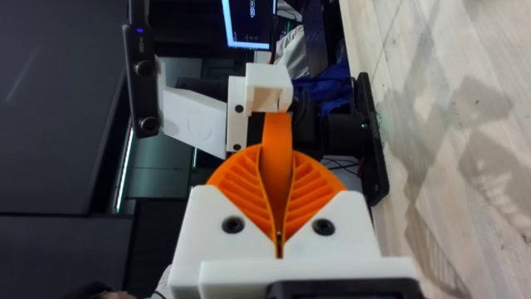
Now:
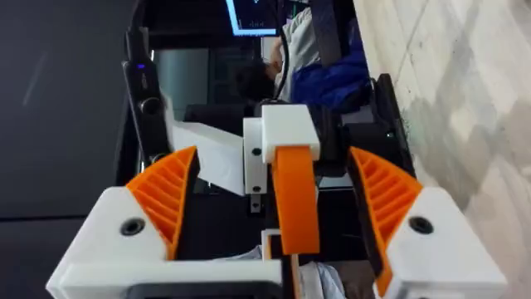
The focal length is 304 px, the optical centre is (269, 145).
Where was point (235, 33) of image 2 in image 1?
[229, 44]
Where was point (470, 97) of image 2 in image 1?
[431, 81]
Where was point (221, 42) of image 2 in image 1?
[215, 55]
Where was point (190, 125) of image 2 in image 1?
[180, 91]
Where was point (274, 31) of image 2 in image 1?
[267, 45]
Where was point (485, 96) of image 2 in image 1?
[442, 78]
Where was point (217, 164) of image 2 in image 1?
[202, 127]
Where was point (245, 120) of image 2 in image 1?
[230, 78]
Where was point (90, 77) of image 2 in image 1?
[80, 75]
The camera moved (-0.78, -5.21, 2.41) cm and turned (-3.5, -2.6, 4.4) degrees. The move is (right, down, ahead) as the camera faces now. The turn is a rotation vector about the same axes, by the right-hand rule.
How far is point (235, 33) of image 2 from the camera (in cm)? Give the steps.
In image 1: (229, 44)
Lens distortion: small
With the camera's turn undone = (229, 44) rotated by (3.5, 2.6, -4.4) degrees = (234, 27)
Disparity in y = 27 - 33 = -6 px, too small to triangulate
Estimated depth ≈ 205.0 cm
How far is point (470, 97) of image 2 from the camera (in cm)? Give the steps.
In image 1: (431, 81)
Lens distortion: small
With the camera's turn undone = (431, 81) rotated by (3.5, 2.6, -4.4) degrees = (446, 46)
Disparity in y = 46 - 97 = -51 px
Pixels from centre = 46 - 145 = -99 px
Depth = (focal length * move down - pixels from centre * move ahead) / disparity = (304 * (-5.21) - (-99) * 2.41) / (-51) = (-1583.84 - (-238.59)) / (-51) = -1345.25 / (-51) = 26.4 cm
